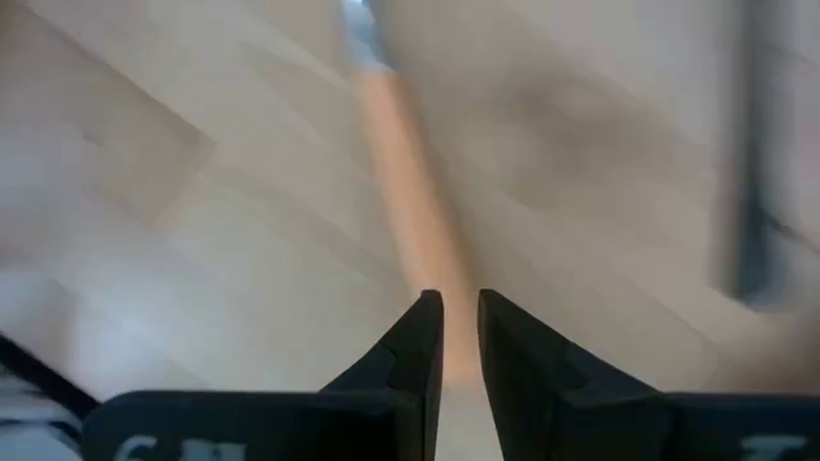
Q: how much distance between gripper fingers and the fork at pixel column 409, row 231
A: 5 cm.
